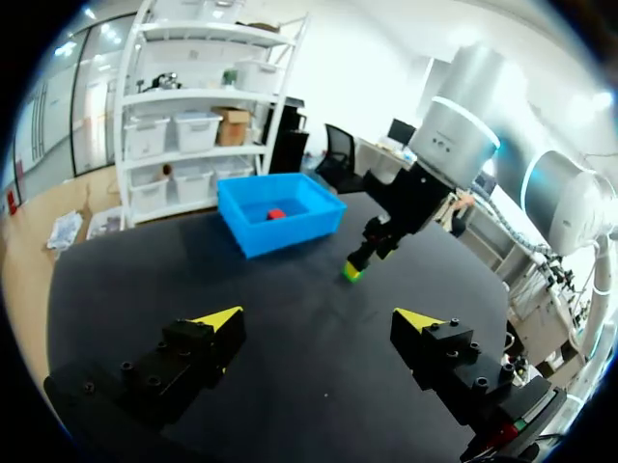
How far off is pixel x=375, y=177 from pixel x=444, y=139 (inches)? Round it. I get 4 inches.
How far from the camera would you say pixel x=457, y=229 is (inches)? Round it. I'd estimate 74 inches.
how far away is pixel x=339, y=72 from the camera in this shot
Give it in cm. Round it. About 179 centimeters.
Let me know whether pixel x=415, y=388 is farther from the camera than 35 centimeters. No
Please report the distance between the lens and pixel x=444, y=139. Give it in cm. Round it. 16 centimeters.
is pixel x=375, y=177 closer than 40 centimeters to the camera Yes
